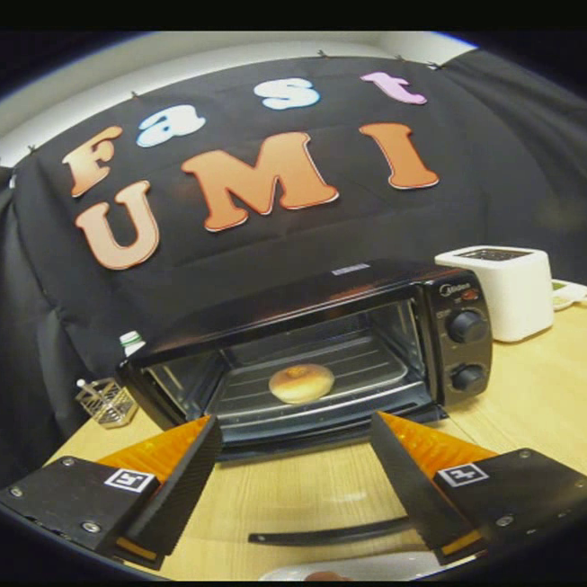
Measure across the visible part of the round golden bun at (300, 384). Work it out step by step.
Actual size ~ 6.8 cm
Edges: (270, 391), (333, 377)
Size in the image = sqrt((333 - 270)**2 + (391 - 377)**2) = 65 px
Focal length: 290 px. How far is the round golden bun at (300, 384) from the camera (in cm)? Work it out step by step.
Depth = focal length * actual size / size in the image = 290 * 6.8 / 65 = 30.3 cm
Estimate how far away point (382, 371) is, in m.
0.29
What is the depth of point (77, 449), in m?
0.38
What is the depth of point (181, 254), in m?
0.81
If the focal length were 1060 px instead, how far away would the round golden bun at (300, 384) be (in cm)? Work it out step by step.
Depth = focal length * actual size / size in the image = 1060 * 6.8 / 65 = 110.9 cm
